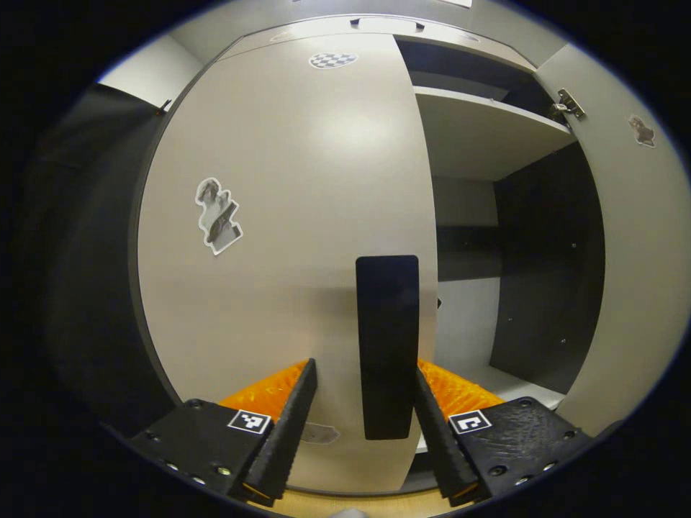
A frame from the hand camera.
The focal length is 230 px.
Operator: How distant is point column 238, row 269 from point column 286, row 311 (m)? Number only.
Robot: 0.047
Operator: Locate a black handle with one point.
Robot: column 388, row 345
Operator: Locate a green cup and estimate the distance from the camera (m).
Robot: green cup not visible
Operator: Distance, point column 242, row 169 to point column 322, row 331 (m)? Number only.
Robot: 0.146
